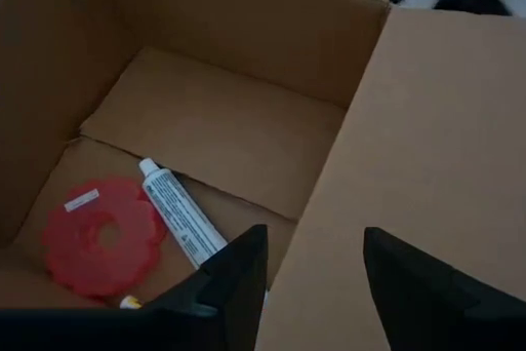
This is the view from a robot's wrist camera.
After the wrist spins the camera 180 degrees about its viewing axis, where does the white tube appear, left or right? Format: JSON
=> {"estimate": "right"}
Were the photo reflected across its vertical midline, where would the red round disc end up, right or left? Format: JSON
=> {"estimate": "right"}
